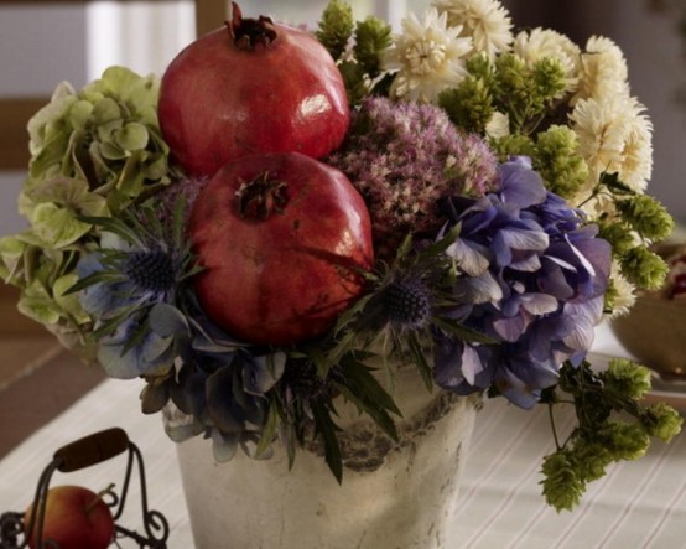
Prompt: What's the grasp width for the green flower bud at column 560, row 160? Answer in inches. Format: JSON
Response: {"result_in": 1.0}

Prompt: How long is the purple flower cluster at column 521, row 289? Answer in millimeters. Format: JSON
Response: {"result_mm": 116}

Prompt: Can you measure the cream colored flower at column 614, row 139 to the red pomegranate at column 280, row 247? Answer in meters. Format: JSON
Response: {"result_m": 0.226}

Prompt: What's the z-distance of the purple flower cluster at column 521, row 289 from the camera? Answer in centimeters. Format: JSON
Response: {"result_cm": 96.5}

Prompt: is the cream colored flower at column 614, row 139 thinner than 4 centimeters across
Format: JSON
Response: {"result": false}

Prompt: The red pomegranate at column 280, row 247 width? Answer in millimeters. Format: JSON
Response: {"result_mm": 91}

